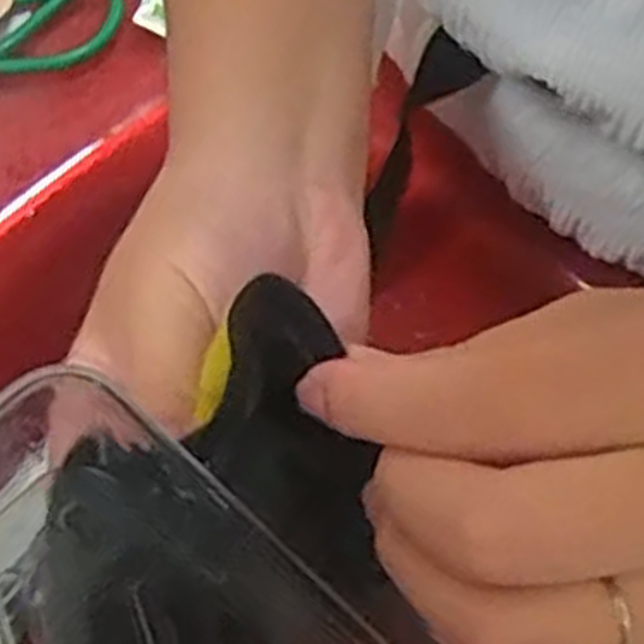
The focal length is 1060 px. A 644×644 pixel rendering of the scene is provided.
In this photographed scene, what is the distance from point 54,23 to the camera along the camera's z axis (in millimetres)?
661

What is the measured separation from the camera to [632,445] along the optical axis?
0.195 m

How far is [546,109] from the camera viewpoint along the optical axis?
1.486ft

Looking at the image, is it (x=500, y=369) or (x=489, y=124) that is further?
(x=489, y=124)

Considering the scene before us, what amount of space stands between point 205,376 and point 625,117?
17.7cm

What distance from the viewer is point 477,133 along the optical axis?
50.5cm

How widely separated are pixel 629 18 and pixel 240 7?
0.111 meters

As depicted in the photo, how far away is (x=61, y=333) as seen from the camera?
626mm

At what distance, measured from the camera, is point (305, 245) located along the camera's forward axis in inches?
11.21

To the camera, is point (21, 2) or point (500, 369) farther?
point (21, 2)

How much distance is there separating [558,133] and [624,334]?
0.881ft

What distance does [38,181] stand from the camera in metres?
0.639

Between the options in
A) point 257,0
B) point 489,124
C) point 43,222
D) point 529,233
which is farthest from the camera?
point 529,233

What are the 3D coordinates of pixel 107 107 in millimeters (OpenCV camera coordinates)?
(-136, -136, 660)

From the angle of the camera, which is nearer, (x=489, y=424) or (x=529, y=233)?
(x=489, y=424)

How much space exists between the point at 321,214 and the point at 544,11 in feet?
0.317

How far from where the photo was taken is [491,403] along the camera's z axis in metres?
0.203

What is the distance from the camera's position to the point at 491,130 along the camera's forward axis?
49.0 cm

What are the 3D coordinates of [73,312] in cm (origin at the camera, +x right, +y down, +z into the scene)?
(-15.2, -0.6, 63.2)

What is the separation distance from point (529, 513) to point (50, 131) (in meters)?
0.524

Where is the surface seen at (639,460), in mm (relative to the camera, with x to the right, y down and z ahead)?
(55, 24, 194)

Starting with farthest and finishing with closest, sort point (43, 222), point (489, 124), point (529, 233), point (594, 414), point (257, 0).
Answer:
1. point (529, 233)
2. point (43, 222)
3. point (489, 124)
4. point (257, 0)
5. point (594, 414)

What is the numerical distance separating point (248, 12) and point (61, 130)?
360 millimetres
